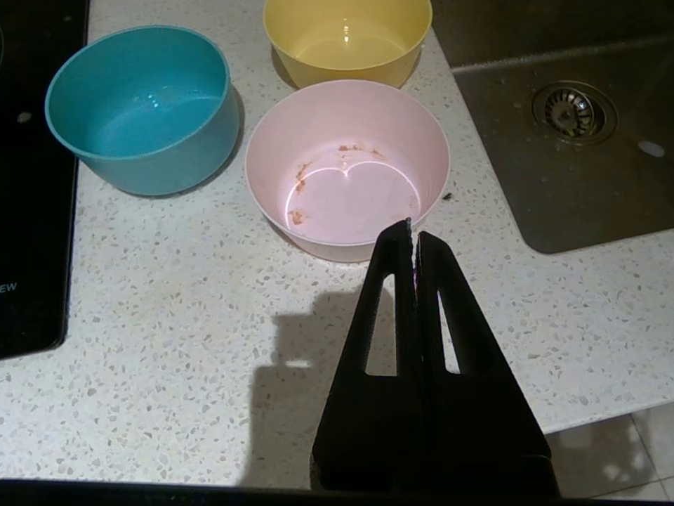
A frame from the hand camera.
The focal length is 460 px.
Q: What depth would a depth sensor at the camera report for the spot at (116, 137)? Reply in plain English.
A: Looking through the camera, the spot at (116, 137) is about 33.1 centimetres away.
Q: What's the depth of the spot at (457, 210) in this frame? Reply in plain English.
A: Seen from the camera, the spot at (457, 210) lies at a depth of 29.4 centimetres.
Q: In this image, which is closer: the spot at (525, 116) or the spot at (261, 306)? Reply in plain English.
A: Looking at the spot at (525, 116) and the spot at (261, 306), what sits nearer the lens is the spot at (261, 306).
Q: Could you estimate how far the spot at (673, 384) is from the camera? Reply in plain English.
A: The spot at (673, 384) is at a depth of 23.8 centimetres.
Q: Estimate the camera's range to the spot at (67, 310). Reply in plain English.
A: The image puts the spot at (67, 310) at a depth of 28.3 centimetres.
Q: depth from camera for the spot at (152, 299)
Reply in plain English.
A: The camera is separated from the spot at (152, 299) by 28.2 centimetres.
